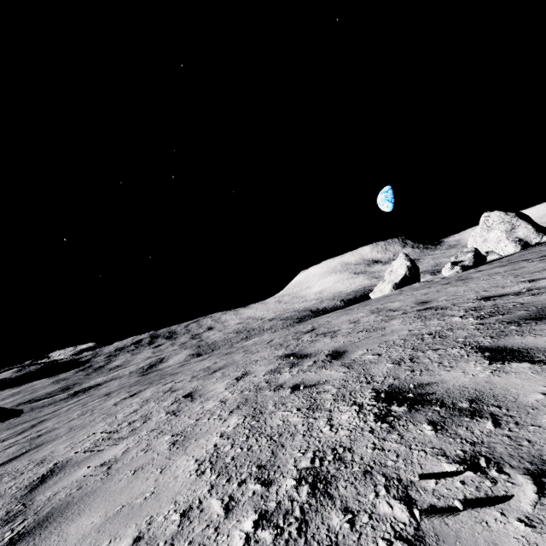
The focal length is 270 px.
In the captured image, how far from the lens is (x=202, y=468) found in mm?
2082

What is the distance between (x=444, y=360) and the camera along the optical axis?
263 cm

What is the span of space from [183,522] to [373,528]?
3.54ft

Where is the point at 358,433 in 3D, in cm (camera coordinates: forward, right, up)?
(186, 58, -109)

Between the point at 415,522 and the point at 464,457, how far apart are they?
45 cm

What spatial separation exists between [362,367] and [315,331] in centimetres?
617

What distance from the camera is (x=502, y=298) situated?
460cm

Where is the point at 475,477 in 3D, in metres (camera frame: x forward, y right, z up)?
(1.21, 0.90, -0.91)

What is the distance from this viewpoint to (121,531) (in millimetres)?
1654

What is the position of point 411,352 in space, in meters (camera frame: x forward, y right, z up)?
(3.19, 1.62, -0.93)

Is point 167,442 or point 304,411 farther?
point 167,442

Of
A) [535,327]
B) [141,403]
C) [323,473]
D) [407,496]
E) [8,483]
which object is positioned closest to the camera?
[407,496]

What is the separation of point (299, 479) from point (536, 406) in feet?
4.59

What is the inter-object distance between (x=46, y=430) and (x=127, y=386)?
5.36 m

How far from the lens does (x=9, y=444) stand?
6219mm

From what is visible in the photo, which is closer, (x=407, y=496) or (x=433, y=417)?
(x=407, y=496)

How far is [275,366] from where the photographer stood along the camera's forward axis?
517 centimetres

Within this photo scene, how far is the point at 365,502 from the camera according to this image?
4.23 ft

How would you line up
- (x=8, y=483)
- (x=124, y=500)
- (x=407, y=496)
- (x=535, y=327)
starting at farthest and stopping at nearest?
(x=8, y=483) > (x=535, y=327) > (x=124, y=500) > (x=407, y=496)

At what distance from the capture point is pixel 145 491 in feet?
6.65

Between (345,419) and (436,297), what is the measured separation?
6.53 m

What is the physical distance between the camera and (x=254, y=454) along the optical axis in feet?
6.72

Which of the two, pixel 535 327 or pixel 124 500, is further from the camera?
pixel 535 327
